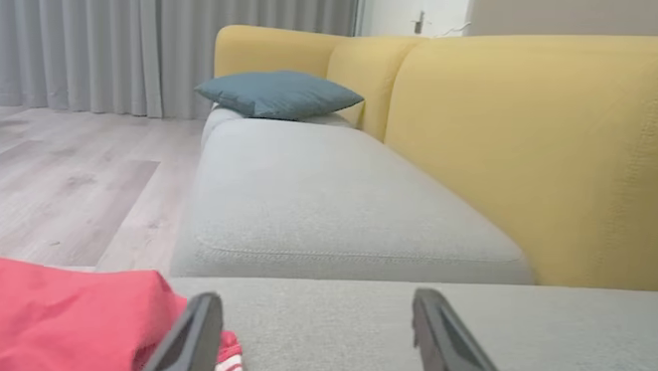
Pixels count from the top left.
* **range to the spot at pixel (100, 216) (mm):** 1617
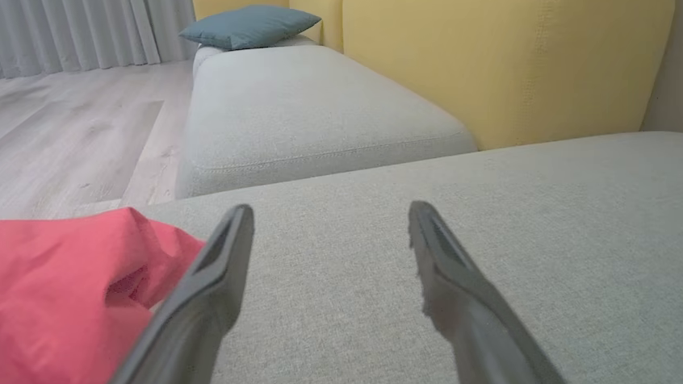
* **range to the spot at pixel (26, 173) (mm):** 1430
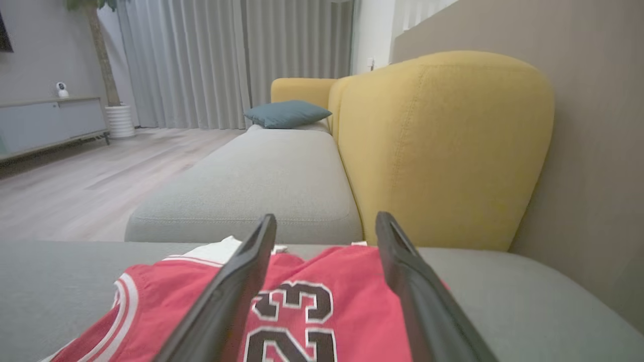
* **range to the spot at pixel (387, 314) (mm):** 254
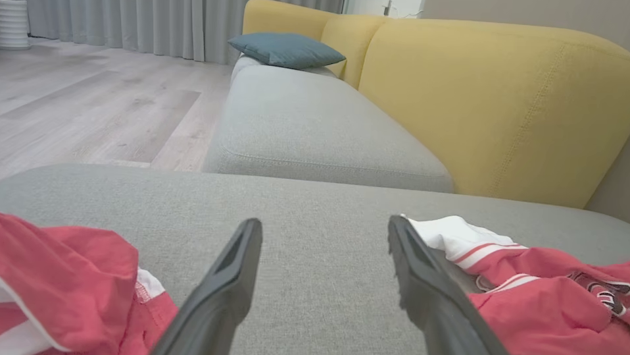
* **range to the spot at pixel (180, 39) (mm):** 3377
